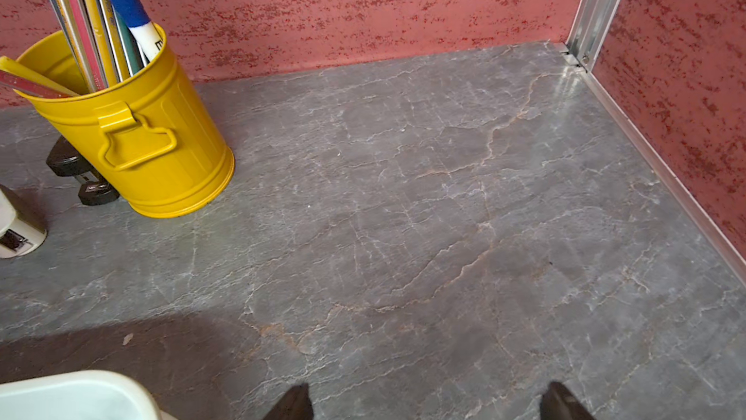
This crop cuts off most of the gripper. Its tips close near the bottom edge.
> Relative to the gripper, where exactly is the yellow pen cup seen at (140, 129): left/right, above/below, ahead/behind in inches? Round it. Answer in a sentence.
Your fingertips get to the yellow pen cup seen at (140, 129) if you move the hand 8 in left, 1 in up and 7 in forward.
